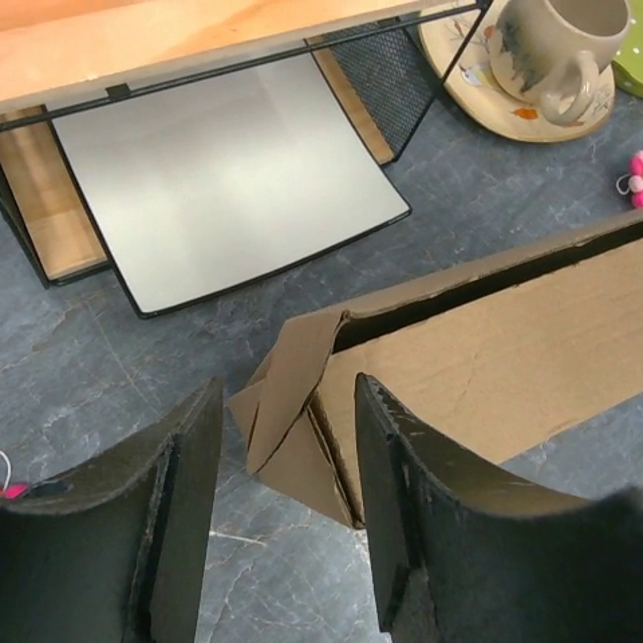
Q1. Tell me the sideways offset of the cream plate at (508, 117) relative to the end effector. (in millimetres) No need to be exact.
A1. Right by 199 mm

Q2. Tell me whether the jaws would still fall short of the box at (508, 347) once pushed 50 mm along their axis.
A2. No

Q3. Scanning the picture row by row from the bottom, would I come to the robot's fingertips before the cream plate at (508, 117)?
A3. Yes

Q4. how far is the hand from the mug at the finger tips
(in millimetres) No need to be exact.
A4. 422 mm

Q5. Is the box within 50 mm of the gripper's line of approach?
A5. No

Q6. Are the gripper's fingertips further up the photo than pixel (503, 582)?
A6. Yes

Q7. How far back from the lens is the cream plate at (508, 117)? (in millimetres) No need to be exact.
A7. 480 mm

